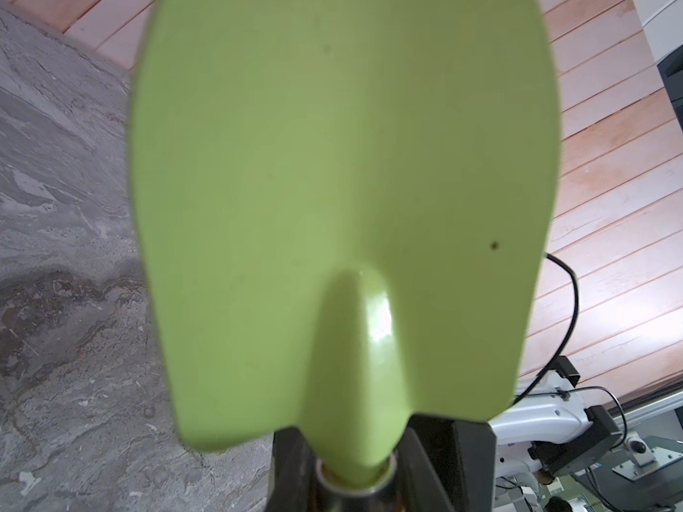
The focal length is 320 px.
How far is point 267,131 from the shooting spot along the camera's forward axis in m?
0.04

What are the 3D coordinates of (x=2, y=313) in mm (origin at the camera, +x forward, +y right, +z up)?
(257, -253, -41)

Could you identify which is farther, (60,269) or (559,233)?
(559,233)

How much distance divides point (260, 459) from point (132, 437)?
0.20 meters

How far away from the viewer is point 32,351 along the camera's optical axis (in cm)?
26.5

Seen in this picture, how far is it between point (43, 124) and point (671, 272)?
104.7 centimetres

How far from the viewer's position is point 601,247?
65.7 cm

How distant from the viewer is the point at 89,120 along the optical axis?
16.90 inches

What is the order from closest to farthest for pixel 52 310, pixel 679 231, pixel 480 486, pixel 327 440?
pixel 327 440, pixel 480 486, pixel 52 310, pixel 679 231

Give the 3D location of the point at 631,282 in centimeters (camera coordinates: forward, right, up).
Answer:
(64.9, 61.6, -5.3)

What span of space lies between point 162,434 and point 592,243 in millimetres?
807

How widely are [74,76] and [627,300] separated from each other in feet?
3.35

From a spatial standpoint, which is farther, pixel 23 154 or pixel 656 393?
pixel 656 393

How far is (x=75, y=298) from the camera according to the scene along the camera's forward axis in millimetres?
314

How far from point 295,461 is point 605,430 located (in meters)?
0.40

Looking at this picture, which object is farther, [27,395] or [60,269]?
[60,269]

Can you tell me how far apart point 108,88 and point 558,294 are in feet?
2.91

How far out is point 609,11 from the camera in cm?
61.0

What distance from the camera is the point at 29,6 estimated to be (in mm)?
442

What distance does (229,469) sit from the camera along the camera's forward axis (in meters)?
0.39

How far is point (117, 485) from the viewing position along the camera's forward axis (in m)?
0.28

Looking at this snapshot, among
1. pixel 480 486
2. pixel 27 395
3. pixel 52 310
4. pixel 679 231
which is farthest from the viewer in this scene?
pixel 679 231

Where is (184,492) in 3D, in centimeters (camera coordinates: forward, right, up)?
(32.7, -15.5, -22.0)
